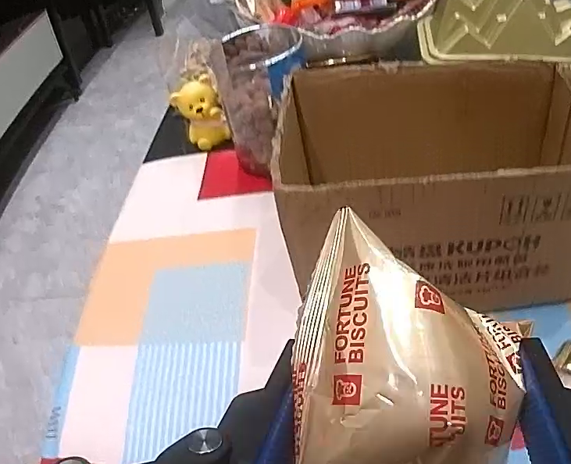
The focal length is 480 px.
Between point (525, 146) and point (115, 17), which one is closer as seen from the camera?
point (525, 146)

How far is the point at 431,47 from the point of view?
46.3 cm

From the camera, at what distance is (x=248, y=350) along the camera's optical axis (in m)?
0.391

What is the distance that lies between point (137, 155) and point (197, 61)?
84.1 centimetres

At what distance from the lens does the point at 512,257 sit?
0.300 m

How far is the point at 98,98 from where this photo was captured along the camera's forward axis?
5.558 ft

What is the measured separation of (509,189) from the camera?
254 millimetres

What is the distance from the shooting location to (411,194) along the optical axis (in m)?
0.262

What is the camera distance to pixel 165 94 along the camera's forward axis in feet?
5.171

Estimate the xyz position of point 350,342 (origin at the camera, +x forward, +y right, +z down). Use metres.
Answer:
(0.089, 0.012, 0.021)

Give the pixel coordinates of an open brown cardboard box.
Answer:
[458, 166]

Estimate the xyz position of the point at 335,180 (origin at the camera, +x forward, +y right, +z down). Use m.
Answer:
(0.448, 0.046, -0.048)

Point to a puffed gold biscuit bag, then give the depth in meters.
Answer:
(411, 385), 0.080 meters

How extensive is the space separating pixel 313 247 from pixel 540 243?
0.152m

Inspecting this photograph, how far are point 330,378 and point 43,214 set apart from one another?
1407 millimetres

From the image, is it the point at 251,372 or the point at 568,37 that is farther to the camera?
the point at 568,37

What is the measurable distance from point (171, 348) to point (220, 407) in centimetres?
7.5

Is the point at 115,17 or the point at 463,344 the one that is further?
the point at 115,17

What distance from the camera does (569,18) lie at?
1.360 feet
